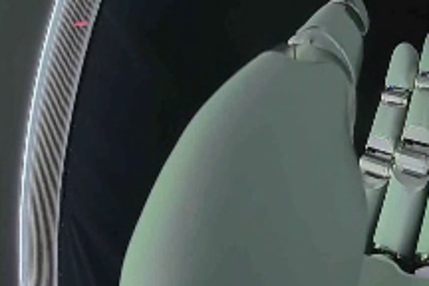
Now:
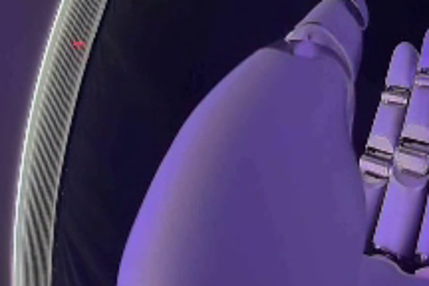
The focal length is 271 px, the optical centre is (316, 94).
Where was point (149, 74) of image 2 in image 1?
[153, 50]
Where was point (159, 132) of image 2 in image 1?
[164, 107]
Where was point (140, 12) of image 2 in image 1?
out of view
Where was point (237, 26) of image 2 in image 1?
[240, 0]
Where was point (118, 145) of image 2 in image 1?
[122, 123]
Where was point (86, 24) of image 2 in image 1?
[87, 4]
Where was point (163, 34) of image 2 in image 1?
[166, 11]
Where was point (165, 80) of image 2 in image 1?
[169, 56]
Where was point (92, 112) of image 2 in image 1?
[95, 91]
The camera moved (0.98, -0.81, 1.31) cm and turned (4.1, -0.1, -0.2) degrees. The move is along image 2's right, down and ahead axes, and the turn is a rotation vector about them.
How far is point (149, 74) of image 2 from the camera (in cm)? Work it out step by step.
Same point in image 1: (153, 50)
Lens distortion: too large to triangulate
Depth by eye ≈ 80.6 cm
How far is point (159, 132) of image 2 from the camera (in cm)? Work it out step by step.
Same point in image 1: (164, 107)
Lens distortion: too large to triangulate
Depth by eye ≈ 72.9 cm
